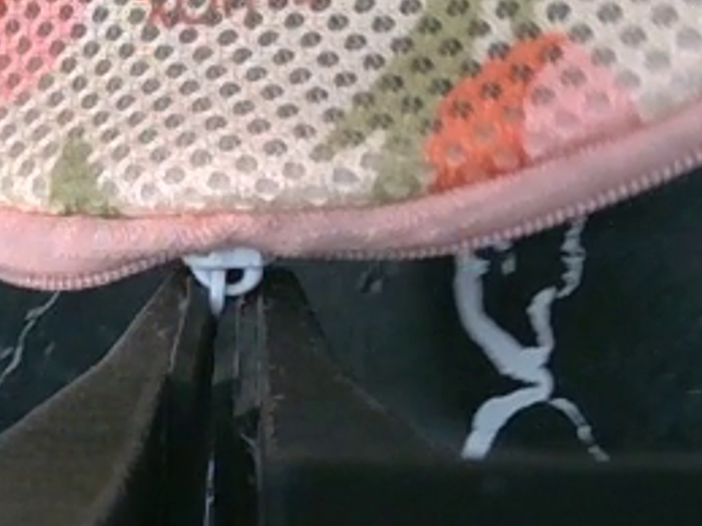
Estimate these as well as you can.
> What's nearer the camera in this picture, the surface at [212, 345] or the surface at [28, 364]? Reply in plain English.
That would be the surface at [212, 345].
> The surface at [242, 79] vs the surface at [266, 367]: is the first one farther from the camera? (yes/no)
yes
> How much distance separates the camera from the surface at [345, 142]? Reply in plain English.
It's about 12.3 cm away.
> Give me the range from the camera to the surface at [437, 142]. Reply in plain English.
Roughly 11.9 cm.
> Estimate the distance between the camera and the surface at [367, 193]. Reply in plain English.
Looks like 12.1 cm.
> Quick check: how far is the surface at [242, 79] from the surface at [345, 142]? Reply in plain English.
About 1.4 cm apart.
